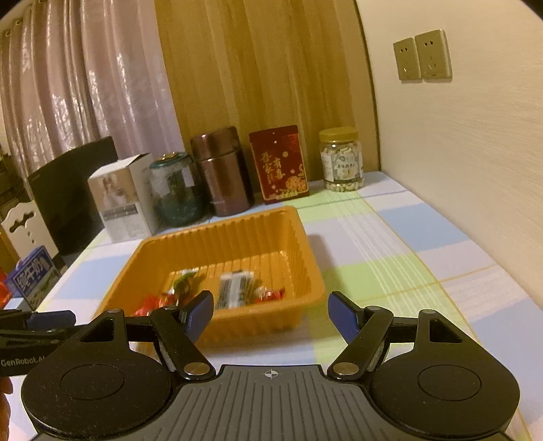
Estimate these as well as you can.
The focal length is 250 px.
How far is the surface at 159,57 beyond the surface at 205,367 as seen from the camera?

103.0 cm

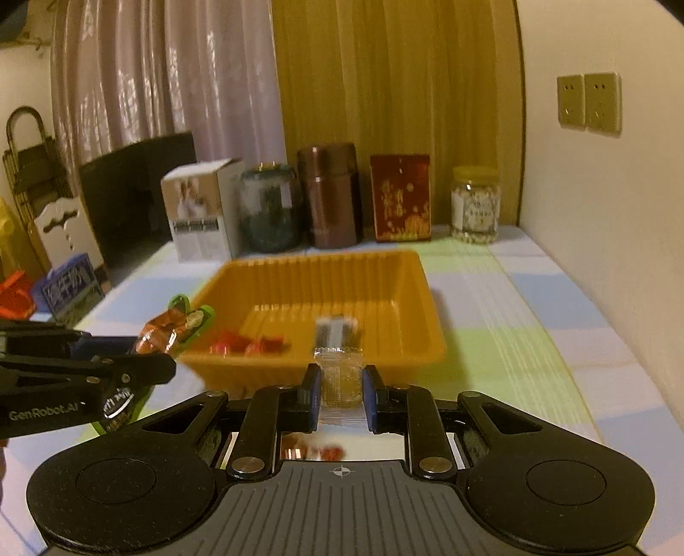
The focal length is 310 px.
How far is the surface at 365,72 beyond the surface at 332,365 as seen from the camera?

36.6 cm

